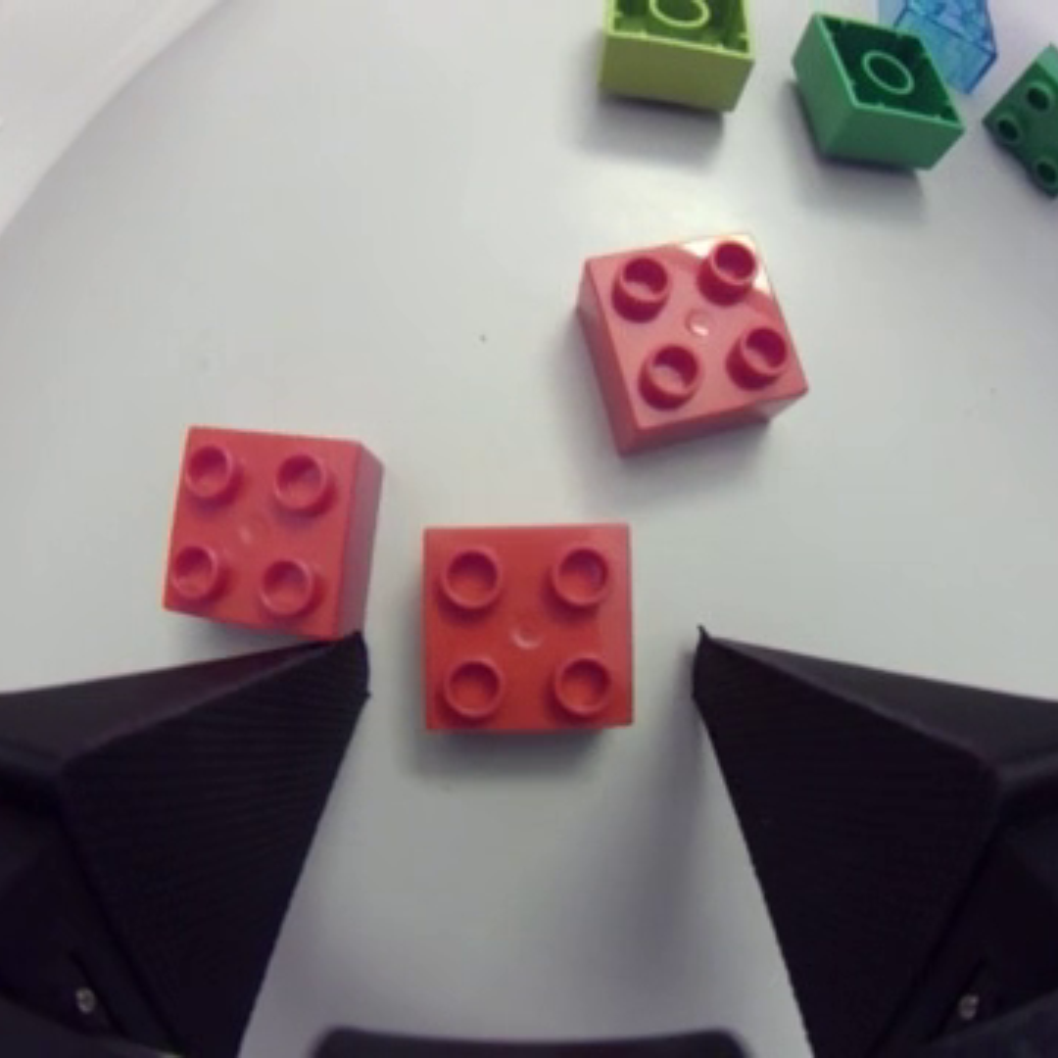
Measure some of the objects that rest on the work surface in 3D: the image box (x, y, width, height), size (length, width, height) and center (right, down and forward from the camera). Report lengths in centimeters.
1. red toy brick: [165, 426, 217, 212], [3.4, 3.1, 2.0], [-4.3, 0.1, 10.8] cm

